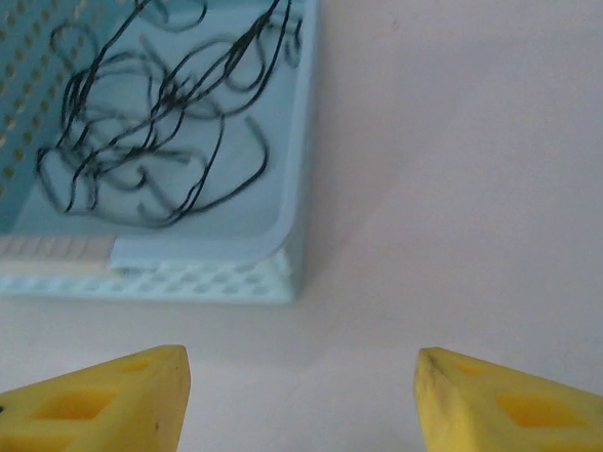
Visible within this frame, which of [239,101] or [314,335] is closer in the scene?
[314,335]

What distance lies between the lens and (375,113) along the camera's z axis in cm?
26.6

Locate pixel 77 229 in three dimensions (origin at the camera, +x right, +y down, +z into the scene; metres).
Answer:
(-0.138, 0.002, 0.245)

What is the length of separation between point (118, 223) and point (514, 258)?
0.224m

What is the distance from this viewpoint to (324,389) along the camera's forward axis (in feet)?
0.606

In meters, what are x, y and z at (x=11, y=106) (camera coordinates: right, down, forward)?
(-0.168, -0.070, 0.229)

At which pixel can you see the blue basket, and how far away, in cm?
[196,251], 13.6 cm

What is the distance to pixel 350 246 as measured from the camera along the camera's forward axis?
220 mm

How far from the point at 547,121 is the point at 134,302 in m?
0.265

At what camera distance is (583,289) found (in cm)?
19.2

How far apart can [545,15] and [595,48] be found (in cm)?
4.6

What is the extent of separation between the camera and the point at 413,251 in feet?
0.700

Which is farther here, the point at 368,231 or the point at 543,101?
the point at 543,101

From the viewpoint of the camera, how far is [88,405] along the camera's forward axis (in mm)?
73

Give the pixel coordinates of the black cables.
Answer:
(162,120)

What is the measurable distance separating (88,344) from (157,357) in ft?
0.509

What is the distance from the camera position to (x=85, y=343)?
21.1 centimetres

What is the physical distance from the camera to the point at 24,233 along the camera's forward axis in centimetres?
23.3

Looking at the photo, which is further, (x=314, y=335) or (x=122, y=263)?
(x=314, y=335)
